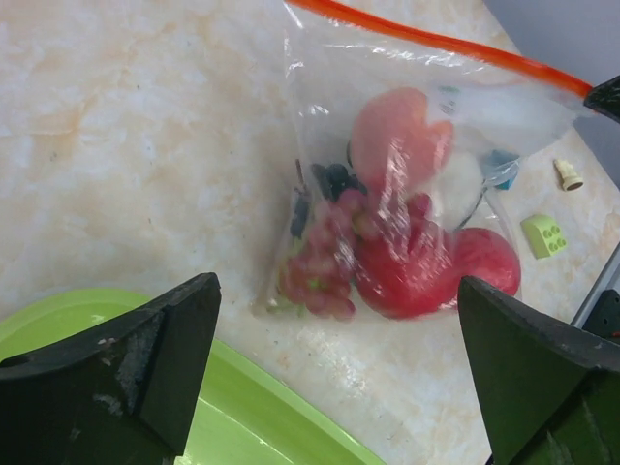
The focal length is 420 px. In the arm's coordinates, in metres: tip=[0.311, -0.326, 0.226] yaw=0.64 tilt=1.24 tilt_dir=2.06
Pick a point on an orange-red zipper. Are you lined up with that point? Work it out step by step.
Orange-red zipper: pixel (532, 72)
Where the gripper would land if it went straight down: (231, 336)
Gap right in the picture ≈ 0.172 m
Gap up in the picture ≈ 0.180 m
Picture right, in the arm's axes = (cos(yaw), sin(yaw)) = (cos(0.64), sin(0.64)) = (0.802, 0.597)
Picture up, in the arm's axes = (-sin(yaw), cos(yaw)) = (-0.597, 0.802)
Move = gap right × picture right + gap up × picture up = 0.172 × (0.802, 0.597) + 0.180 × (-0.597, 0.802) = (0.030, 0.247) m
Goal = tip + move = (0.311, -0.326) + (0.030, 0.247) = (0.341, -0.079) m
Length of the move = √(0.030² + 0.247²) = 0.249 m
Lined up (within 0.02 m)? 0.249 ≥ 0.02, so no
